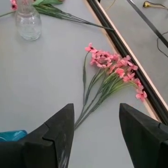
1. Camera distance of the pink sprig at (113,74)?
around 42.1 centimeters
2. Where is the pink sprig at (113,74) left-right relative to the gripper fingers, and how far?
right: 7.4 centimeters
